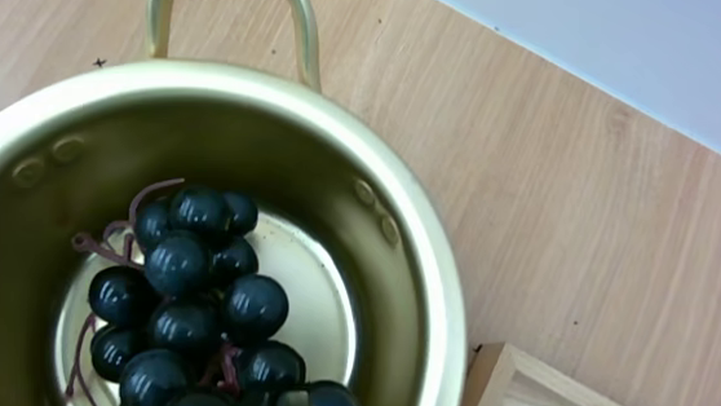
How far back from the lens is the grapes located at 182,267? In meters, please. Depth: 0.153 meters.
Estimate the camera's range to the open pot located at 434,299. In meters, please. 0.149 meters or so.
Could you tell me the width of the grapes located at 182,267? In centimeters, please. Maybe 2.0 centimeters.
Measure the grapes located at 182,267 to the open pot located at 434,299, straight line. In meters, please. 0.077 meters or so.
